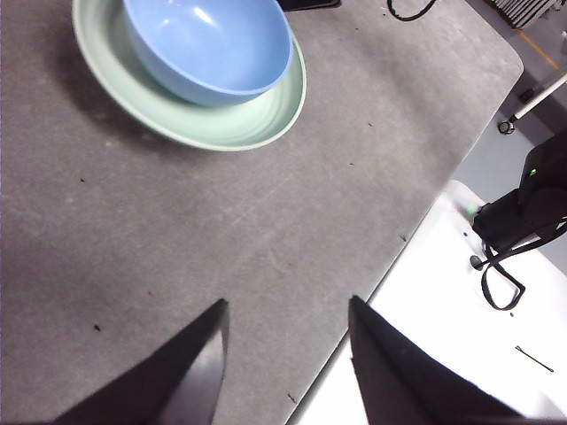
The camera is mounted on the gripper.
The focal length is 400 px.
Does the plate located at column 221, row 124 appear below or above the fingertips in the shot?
above

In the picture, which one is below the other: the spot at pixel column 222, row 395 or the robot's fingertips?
the spot at pixel column 222, row 395

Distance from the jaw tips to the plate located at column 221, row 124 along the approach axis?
approximately 31.5cm

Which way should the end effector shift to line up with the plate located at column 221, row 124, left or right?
left

